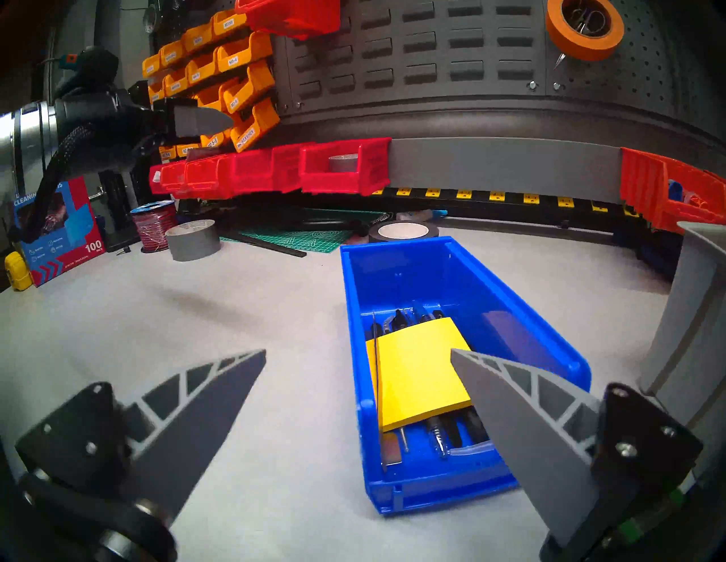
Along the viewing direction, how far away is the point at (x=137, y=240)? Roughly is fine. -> The camera sees the point at (x=137, y=240) at a depth of 59cm.
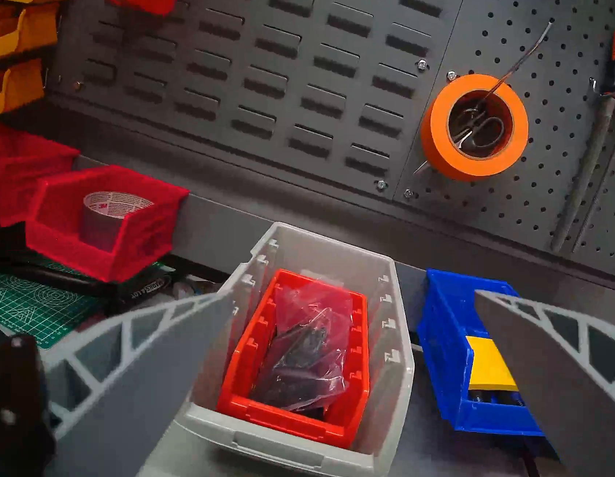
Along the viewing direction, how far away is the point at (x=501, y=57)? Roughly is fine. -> The camera sees the point at (x=501, y=57) at a depth of 37cm.
